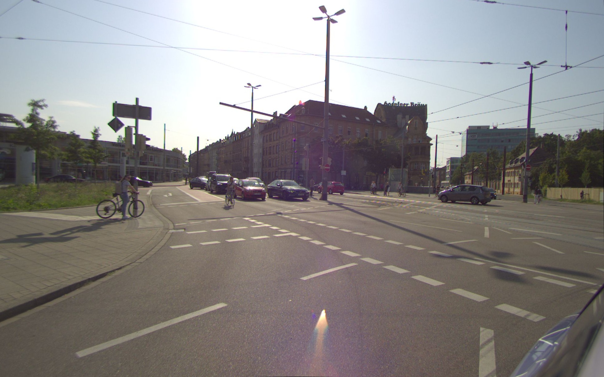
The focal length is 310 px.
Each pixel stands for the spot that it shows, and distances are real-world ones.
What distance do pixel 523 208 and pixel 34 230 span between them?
1023 inches

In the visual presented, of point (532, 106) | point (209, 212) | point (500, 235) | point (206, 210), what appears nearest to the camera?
point (500, 235)

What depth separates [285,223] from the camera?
36.3 ft

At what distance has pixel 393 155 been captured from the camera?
65002 mm

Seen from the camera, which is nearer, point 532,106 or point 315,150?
point 532,106

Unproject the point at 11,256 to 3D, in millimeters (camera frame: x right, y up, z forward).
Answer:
(-5350, -1289, 5834)

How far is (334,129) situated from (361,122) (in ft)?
25.7

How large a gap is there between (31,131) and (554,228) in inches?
1052

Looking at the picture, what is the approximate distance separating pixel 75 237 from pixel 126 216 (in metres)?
3.83

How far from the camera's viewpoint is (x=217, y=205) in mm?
18063

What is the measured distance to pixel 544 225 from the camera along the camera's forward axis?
12323mm

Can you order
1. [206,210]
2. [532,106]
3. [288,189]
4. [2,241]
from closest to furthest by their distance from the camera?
[2,241], [206,210], [288,189], [532,106]

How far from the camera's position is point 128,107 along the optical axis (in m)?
12.3

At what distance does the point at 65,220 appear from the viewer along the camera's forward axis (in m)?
10.2

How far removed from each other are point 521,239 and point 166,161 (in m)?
78.2

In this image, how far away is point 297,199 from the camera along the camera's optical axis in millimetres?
23077

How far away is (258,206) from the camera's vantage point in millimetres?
17382

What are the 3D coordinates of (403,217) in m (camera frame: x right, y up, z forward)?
(4.48, -1.34, 13.32)

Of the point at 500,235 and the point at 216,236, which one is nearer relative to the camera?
the point at 216,236

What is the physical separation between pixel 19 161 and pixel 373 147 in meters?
56.0

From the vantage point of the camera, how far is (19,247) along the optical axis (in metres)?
6.55

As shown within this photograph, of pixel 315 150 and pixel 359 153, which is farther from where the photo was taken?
pixel 359 153

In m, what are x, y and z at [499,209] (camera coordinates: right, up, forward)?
(13.02, -1.54, 20.19)
